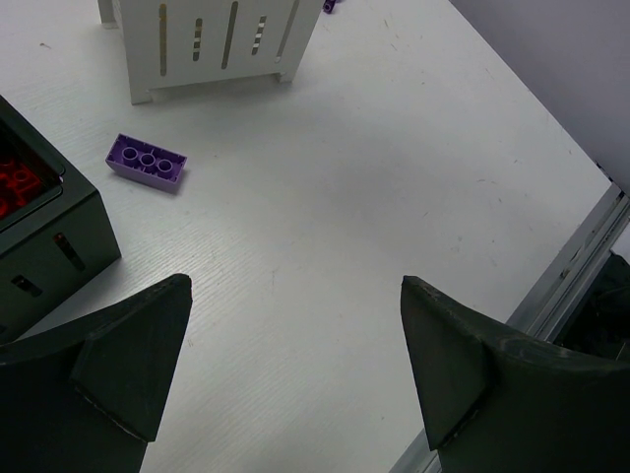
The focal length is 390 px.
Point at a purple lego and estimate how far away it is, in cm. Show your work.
Location: (141, 162)
Edge pixels: (111, 151), (180, 176)
Span in pixels = sqrt((180 - 111)**2 + (176 - 151)**2) = 73 px
True span ~ 6.4 cm
Depth = focal length * true span / span in pixels = 390 * 6.4 / 73 = 34.2 cm
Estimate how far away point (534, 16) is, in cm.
61.5
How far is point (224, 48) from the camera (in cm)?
37.5
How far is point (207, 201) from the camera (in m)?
0.383
